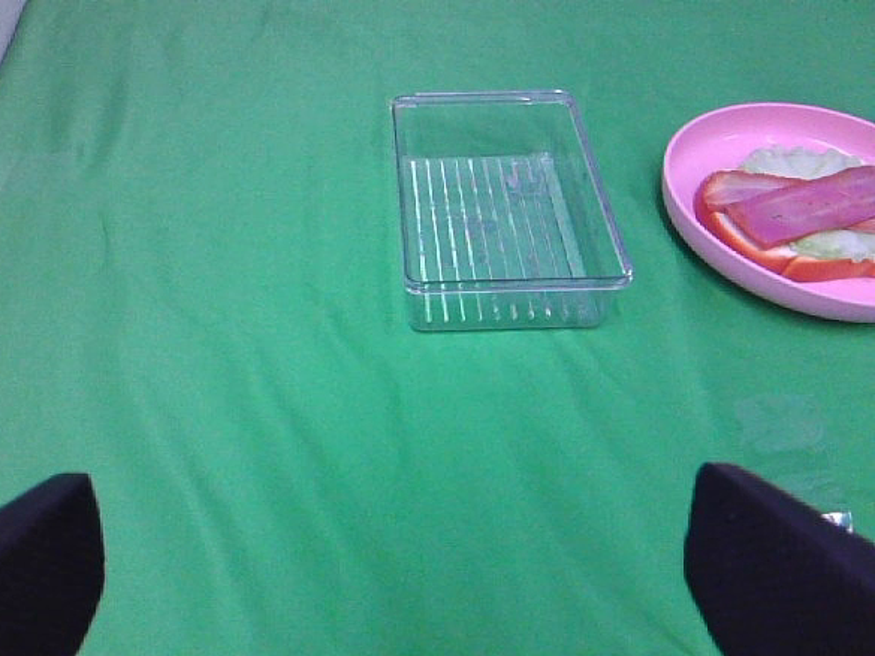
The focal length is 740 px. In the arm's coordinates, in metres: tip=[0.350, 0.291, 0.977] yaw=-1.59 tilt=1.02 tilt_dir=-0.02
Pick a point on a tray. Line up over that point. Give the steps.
Tray: pixel (509, 209)
Where the gripper would land: below the picture
Error right in the picture ≈ 0.090 m
Error up in the picture ≈ 0.347 m
Picture right, in the arm's axes = (cos(yaw), sin(yaw)) = (cos(-1.59), sin(-1.59)) = (-0.019, -1.000)
Picture up, in the arm's axes = (-sin(yaw), cos(yaw)) = (1.000, -0.019)
Move = error right × picture right + error up × picture up = 0.090 × (-0.019, -1.000) + 0.347 × (1.000, -0.019) = (0.345, -0.097) m
Goal = tip + move = (0.350, 0.291) + (0.345, -0.097) = (0.695, 0.194) m
Distance to move = √(0.345² + (-0.097)²) = 0.358 m
Already lined up (within 0.02 m)? 0.358 ≥ 0.02, so no
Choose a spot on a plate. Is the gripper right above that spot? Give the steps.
Plate: pixel (688, 224)
Where the gripper would land: below the picture
Error right in the picture ≈ 0.200 m
Error up in the picture ≈ 0.305 m
Picture right, in the arm's axes = (cos(yaw), sin(yaw)) = (cos(-1.59), sin(-1.59)) = (-0.019, -1.000)
Picture up, in the arm's axes = (-sin(yaw), cos(yaw)) = (1.000, -0.019)
Move = error right × picture right + error up × picture up = 0.200 × (-0.019, -1.000) + 0.305 × (1.000, -0.019) = (0.301, -0.206) m
Goal = tip + move = (0.350, 0.291) + (0.301, -0.206) = (0.651, 0.085) m
Distance to move = √(0.301² + (-0.206)²) = 0.365 m
Lined up (within 0.02 m)? 0.365 ≥ 0.02, so no
